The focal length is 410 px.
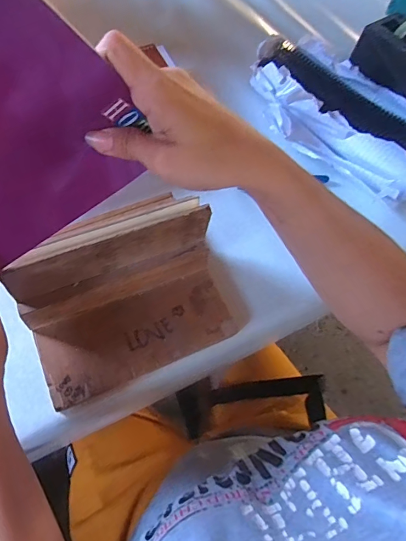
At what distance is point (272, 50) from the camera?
61.4 centimetres

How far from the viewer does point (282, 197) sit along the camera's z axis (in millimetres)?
261

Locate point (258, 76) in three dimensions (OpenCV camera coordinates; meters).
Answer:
(0.080, -0.286, 0.581)

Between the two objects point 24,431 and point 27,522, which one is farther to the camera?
point 24,431

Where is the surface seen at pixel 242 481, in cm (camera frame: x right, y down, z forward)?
(2.7, 15.3, 32.5)

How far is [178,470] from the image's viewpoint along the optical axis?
51.4 centimetres

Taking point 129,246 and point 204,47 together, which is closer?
point 129,246

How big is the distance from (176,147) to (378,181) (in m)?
0.39

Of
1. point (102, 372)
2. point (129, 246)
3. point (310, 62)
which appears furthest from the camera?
point (310, 62)

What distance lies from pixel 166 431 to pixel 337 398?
0.83m

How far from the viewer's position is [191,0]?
2.276 feet

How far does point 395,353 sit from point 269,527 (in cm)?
15.0

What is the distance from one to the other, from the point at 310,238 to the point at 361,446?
0.458 feet

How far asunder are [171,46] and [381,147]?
392mm

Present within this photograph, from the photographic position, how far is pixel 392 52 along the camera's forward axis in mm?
589

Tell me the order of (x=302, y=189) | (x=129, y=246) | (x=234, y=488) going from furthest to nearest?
(x=129, y=246)
(x=234, y=488)
(x=302, y=189)

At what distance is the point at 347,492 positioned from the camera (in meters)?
0.27

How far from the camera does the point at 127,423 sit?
0.59 m

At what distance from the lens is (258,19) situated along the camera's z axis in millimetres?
689

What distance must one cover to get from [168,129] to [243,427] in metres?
0.46

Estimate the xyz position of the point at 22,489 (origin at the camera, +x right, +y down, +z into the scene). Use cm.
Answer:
(-14.4, 17.3, 33.1)

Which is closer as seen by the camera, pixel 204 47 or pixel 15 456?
pixel 15 456

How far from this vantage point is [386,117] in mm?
628
